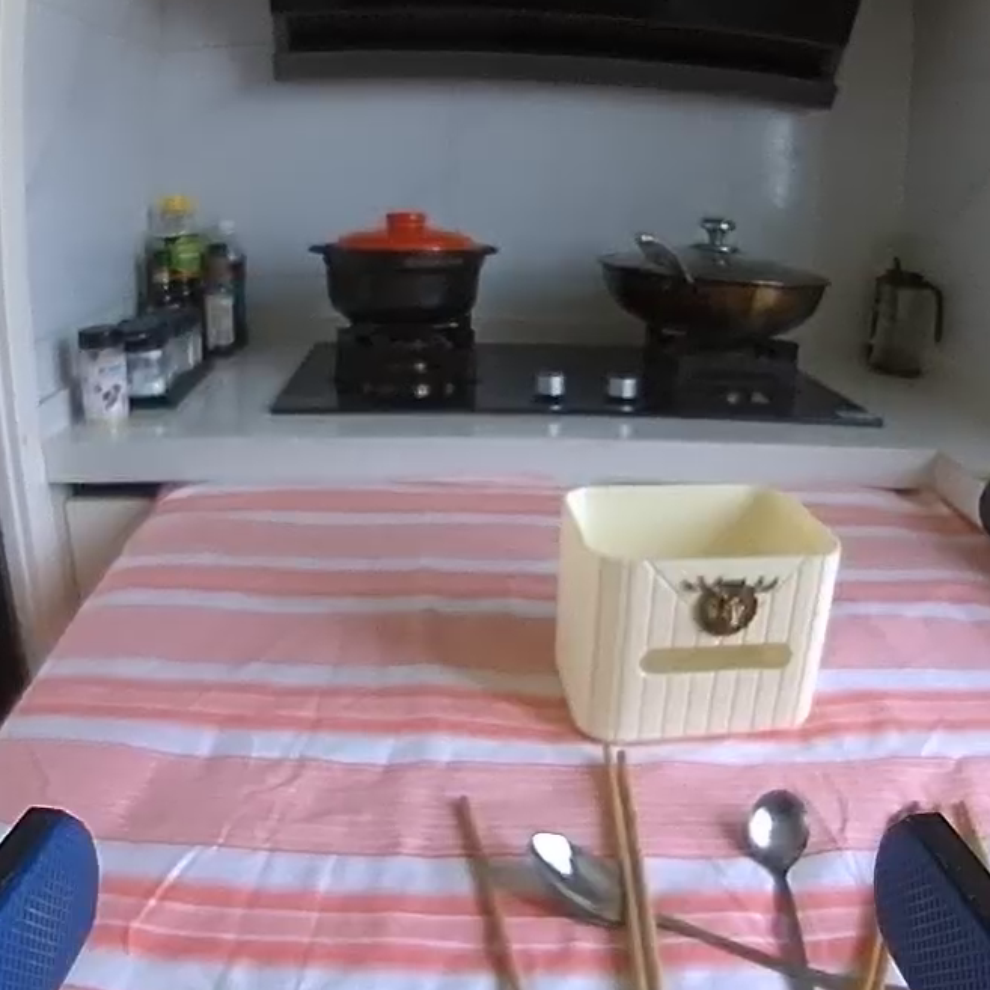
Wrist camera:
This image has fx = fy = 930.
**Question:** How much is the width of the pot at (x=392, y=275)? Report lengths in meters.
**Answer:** about 0.204 meters

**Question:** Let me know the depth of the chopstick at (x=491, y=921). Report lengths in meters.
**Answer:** about 0.428 meters

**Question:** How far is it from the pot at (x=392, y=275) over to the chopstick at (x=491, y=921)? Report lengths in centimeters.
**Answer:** about 90.6 centimeters

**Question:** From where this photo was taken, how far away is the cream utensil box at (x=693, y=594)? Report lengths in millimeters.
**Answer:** about 535 millimeters

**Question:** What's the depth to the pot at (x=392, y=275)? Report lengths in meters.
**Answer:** about 1.150 meters

